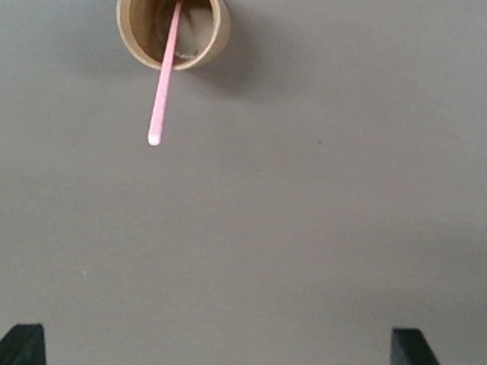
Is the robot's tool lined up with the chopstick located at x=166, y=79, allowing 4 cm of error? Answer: no
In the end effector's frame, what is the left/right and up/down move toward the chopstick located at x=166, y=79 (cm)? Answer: left by 6 cm, up by 6 cm
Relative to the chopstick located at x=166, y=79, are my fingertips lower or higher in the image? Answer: lower
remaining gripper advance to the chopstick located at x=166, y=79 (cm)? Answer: 30 cm
